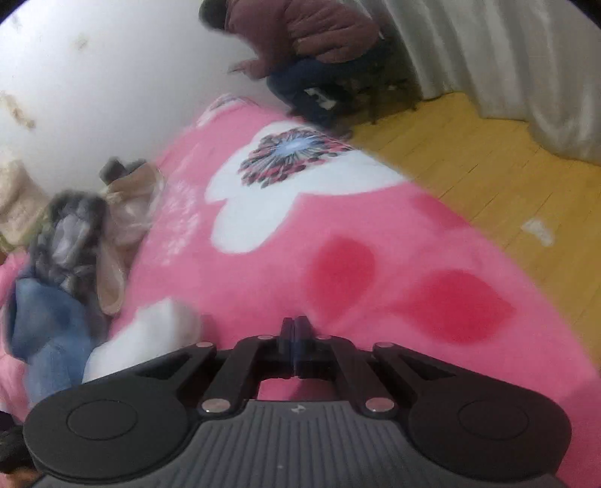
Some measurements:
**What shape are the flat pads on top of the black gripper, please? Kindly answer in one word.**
Round

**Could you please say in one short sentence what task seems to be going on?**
The gripper seems to be tidying or sorting clothes on a bed.

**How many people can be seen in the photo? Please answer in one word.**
One

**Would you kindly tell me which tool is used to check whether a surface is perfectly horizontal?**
A spirit level

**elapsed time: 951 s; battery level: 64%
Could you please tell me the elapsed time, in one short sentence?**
The elapsed time is 951 s.

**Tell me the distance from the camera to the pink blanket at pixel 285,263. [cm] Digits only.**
17.9

